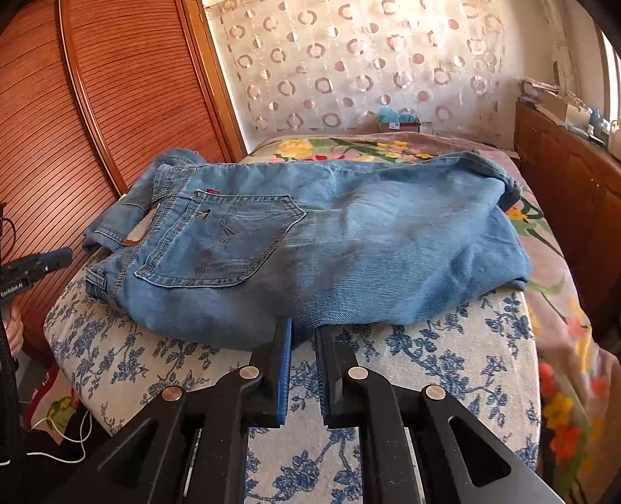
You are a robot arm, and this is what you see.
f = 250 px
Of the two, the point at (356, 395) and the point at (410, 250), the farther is the point at (410, 250).
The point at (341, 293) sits 0.147 m from the camera.
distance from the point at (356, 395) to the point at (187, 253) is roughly 0.231 m
